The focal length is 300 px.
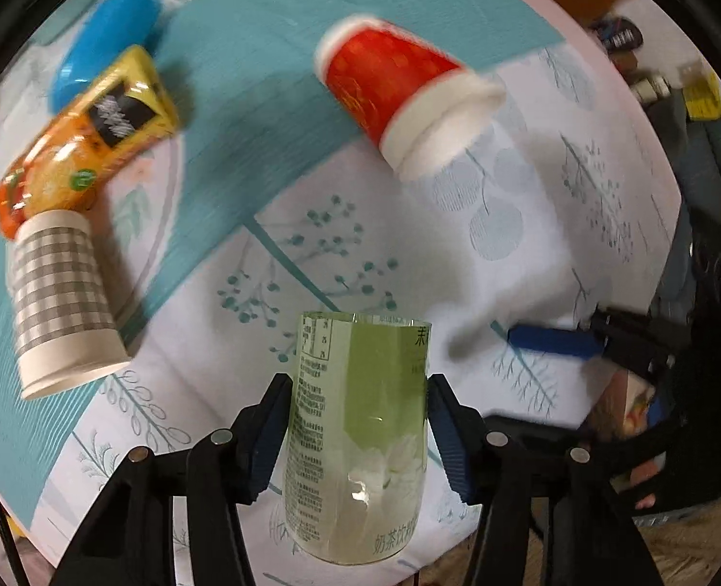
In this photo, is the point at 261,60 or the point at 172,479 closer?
the point at 172,479

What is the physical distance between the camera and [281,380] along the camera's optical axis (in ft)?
0.353

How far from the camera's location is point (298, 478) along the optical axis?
9.1cm

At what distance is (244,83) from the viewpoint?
0.446ft

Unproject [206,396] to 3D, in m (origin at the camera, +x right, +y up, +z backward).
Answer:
(-0.082, -0.054, -0.135)

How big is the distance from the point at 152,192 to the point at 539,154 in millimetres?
249

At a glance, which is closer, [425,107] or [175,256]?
[425,107]

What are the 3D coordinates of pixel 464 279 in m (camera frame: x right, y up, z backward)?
(0.057, 0.008, -0.155)

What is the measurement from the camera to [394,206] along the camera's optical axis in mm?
149

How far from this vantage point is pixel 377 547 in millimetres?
82

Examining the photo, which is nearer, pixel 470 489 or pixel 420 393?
pixel 470 489

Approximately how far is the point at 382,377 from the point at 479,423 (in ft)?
0.116

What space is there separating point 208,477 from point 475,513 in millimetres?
198

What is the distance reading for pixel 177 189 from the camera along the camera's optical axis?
132mm

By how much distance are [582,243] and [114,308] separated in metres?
0.309

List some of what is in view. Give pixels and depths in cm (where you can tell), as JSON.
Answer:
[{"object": "green cup", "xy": [357, 437], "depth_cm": 8.8}, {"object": "blue case", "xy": [107, 38]}, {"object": "orange-yellow bottle", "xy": [87, 139]}]

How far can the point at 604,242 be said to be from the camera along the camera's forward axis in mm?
174

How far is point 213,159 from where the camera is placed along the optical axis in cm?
13.5
